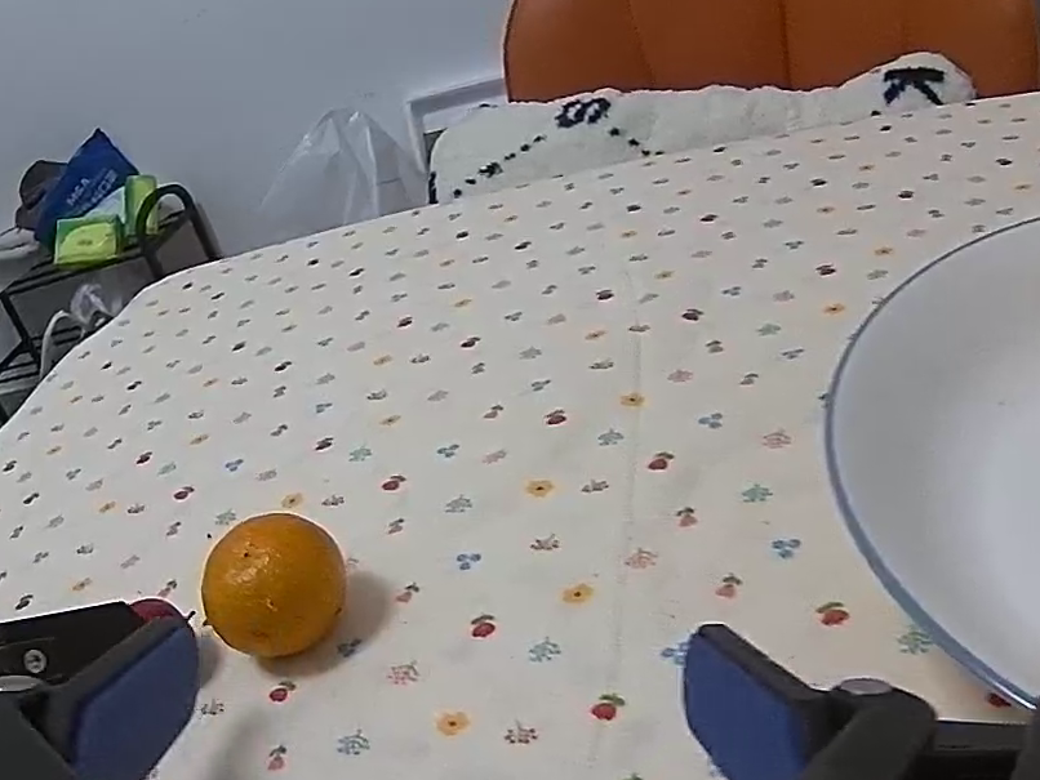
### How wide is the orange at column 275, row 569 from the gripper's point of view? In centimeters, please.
3.9

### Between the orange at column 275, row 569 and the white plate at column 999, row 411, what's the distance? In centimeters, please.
19.6

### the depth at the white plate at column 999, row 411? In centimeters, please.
22.6

